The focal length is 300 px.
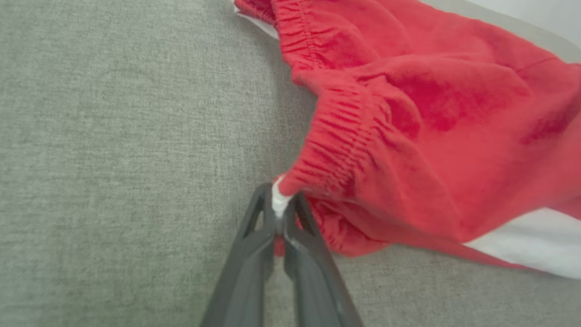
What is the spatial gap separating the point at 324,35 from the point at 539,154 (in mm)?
139

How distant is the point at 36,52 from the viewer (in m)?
0.118

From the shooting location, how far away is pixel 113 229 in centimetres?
9.6

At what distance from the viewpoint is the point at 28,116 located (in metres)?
0.103

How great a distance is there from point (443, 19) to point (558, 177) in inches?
5.11

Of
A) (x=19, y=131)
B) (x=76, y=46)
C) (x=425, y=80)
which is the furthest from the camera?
(x=425, y=80)

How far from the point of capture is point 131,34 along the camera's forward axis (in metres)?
0.143

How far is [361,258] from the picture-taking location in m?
0.128

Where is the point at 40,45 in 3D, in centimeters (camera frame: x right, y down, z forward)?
(-11.1, -5.3, 12.1)

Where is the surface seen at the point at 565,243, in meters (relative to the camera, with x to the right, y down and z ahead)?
(0.148, 0.043, 0.160)

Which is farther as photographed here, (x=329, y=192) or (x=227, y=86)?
(x=227, y=86)

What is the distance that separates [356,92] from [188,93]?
0.246 feet

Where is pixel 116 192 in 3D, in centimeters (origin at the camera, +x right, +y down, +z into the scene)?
(-6.4, 1.1, 10.2)

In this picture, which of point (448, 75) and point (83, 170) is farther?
point (448, 75)

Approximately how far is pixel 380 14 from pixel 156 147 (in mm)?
153

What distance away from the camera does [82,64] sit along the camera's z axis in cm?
12.3

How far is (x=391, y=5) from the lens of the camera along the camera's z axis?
0.204 metres

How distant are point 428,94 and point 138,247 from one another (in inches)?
6.40

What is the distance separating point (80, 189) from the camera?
0.320ft

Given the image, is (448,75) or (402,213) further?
(448,75)

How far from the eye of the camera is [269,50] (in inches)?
6.78

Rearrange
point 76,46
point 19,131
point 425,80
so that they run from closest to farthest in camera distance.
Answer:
point 19,131 < point 76,46 < point 425,80

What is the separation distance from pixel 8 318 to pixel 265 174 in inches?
3.94
